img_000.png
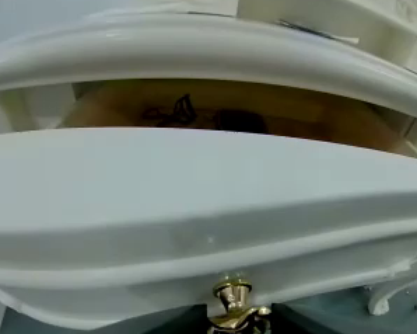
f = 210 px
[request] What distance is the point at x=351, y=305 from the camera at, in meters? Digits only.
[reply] 0.603
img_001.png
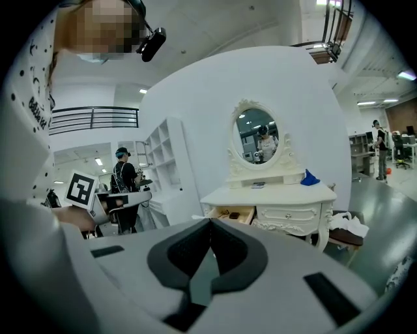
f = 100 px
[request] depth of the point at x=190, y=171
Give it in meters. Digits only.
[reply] 1.489
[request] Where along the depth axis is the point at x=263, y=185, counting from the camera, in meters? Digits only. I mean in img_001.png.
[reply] 0.830
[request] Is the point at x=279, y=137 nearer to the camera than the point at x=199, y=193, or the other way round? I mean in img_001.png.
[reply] point at x=279, y=137
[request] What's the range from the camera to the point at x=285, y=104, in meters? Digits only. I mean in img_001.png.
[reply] 0.651
